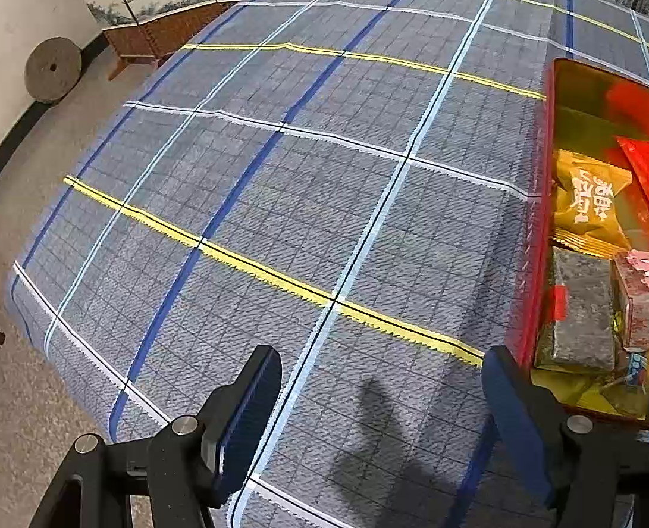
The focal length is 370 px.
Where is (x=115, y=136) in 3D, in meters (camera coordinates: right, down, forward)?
(-0.229, -0.131, 0.330)

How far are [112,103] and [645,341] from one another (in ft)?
7.055

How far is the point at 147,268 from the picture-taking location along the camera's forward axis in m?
0.242

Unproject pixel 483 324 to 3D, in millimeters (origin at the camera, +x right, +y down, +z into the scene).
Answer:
(82, 32, 177)

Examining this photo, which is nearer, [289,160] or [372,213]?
[372,213]

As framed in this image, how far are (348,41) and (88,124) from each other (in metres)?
1.891

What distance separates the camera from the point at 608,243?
160 mm

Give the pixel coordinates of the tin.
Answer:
(536, 233)

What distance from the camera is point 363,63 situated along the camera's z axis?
29.3cm

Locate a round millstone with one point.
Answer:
(52, 68)

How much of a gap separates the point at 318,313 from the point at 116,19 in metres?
2.066

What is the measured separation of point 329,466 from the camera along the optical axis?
6.47 inches

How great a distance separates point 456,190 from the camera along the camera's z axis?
21.6 centimetres

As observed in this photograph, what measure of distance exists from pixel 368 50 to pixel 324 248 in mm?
211

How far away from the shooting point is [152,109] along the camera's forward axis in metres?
0.334

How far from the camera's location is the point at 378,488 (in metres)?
0.154

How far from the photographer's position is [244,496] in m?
0.163

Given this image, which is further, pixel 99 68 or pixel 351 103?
pixel 99 68

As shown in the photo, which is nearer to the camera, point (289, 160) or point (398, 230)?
point (398, 230)
